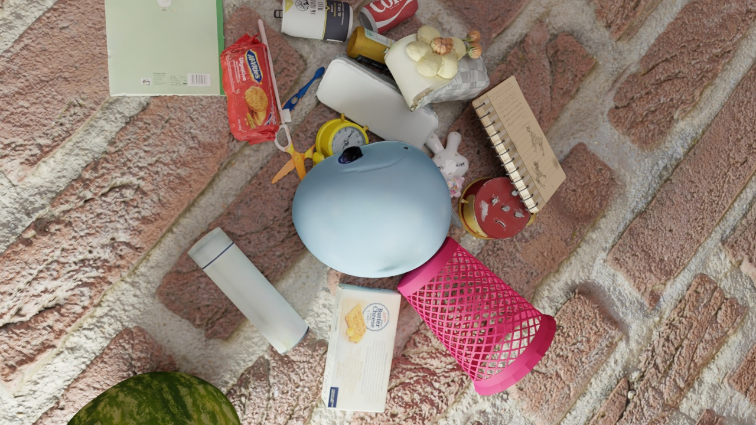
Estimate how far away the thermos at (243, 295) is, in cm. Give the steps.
Opposite edges: (201, 238), (298, 343)
Real span across the line of sight ≈ 23.4 cm
Span in the image = √((298 − 201)² + (343 − 238)²) = 143 px
Focal length ≈ 540 px
Distance = focal length × real span / span in the image = 540 × 23.4 / 143 = 88.4 cm
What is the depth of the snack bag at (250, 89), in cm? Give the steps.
Opposite edges: (239, 38), (258, 143)
Real span across the line of sight ≈ 17.4 cm
Span in the image = √((258 − 239)² + (143 − 38)²) = 107 px
Distance = focal length × real span / span in the image = 540 × 17.4 / 107 = 87.8 cm
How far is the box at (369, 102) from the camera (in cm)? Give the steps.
Opposite edges: (325, 71), (431, 135)
Real span across the line of sight ≈ 21.9 cm
Span in the image = √((431 − 325)² + (135 − 71)²) = 124 px
Distance = focal length × real span / span in the image = 540 × 21.9 / 124 = 95.4 cm
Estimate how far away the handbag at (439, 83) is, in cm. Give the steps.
Opposite edges: (401, 94), (480, 52)
Real span across the line of sight ≈ 14.3 cm
Span in the image = √((480 − 401)² + (94 − 52)²) = 89 px
Distance = focal length × real span / span in the image = 540 × 14.3 / 89 = 86.8 cm
